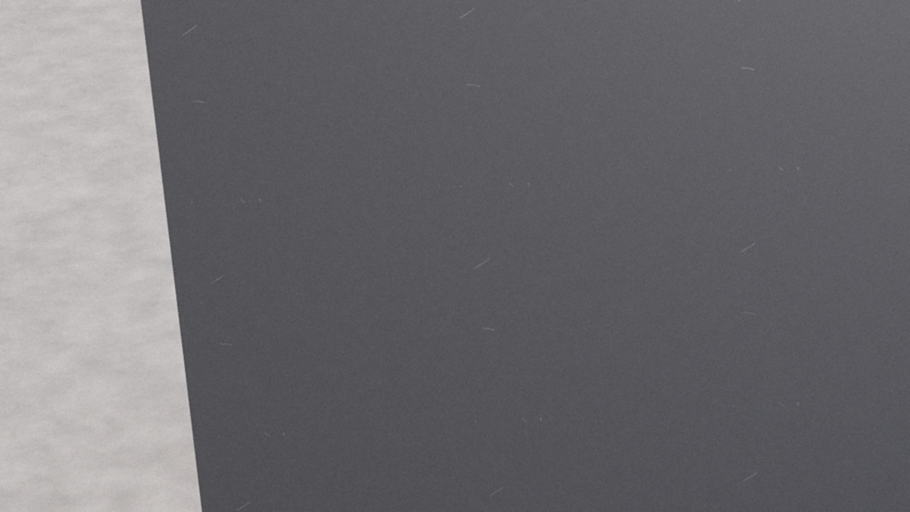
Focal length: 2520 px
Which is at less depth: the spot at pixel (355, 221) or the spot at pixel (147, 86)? spot at pixel (355, 221)
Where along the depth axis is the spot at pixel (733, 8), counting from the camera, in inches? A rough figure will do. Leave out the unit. 28
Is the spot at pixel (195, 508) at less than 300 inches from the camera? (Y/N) Y
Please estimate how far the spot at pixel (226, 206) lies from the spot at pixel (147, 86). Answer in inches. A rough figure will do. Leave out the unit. 131
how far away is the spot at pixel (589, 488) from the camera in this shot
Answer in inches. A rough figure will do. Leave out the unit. 31
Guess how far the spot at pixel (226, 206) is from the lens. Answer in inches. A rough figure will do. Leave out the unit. 29
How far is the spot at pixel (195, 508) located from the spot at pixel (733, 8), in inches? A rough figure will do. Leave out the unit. 86
